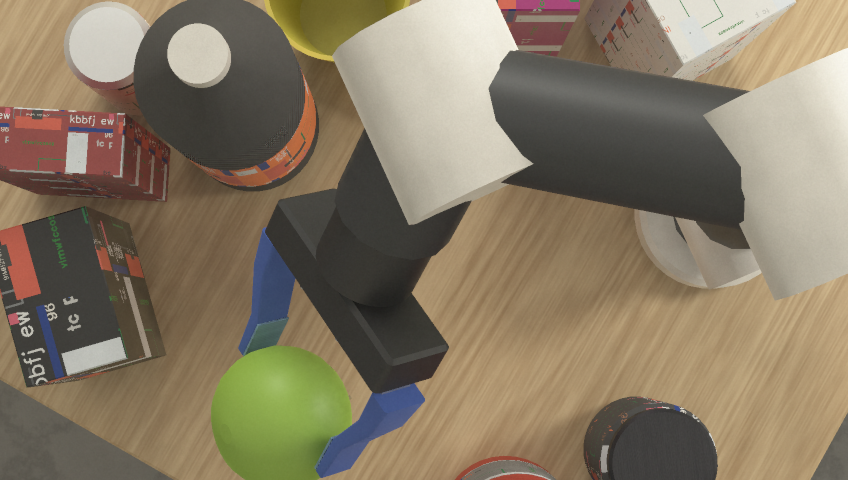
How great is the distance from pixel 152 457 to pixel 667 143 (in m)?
0.565

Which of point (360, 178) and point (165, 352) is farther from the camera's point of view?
point (165, 352)

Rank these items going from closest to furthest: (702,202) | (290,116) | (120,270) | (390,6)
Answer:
(702,202) < (290,116) < (120,270) < (390,6)

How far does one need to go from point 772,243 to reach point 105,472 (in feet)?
4.636

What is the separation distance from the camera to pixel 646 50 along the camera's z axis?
1.076 m

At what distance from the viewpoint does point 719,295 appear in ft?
3.957

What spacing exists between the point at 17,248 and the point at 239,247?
0.198 m

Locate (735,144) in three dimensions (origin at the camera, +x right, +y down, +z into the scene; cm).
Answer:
(12.5, -3.8, 73.3)

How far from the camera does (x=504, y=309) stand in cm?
120.5

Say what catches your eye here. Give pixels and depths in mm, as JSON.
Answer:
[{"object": "box", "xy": [82, 154], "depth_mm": 1018}]

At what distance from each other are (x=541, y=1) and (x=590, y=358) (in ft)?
0.948

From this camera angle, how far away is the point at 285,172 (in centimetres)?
115.5

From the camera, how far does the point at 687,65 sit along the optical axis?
1023mm

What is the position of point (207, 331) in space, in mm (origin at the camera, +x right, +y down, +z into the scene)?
(-143, 61, 1203)

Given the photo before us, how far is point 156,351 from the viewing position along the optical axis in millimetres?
1160

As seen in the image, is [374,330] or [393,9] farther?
[393,9]

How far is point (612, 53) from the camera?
46.61 inches

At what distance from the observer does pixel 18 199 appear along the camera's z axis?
1.207 meters
